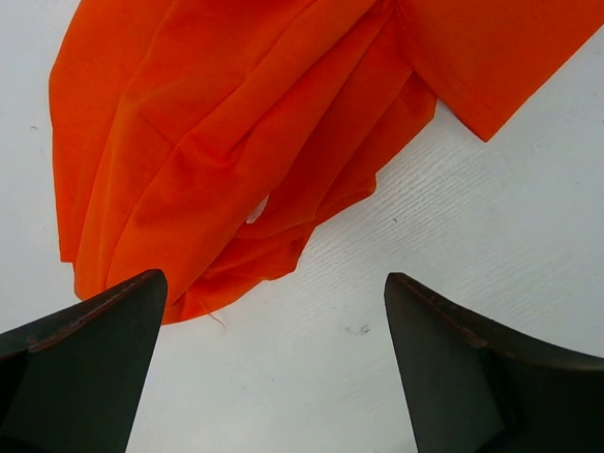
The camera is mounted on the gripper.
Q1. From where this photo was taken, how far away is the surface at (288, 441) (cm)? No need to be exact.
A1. around 33 centimeters

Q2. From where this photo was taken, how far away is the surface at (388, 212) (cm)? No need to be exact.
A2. around 26 centimeters

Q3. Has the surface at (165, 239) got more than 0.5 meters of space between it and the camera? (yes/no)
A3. no

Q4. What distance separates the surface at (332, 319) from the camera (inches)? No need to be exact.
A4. around 12 inches

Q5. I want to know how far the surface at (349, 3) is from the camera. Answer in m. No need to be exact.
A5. around 0.18 meters

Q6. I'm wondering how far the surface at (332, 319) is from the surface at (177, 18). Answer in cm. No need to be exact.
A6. around 21 centimeters

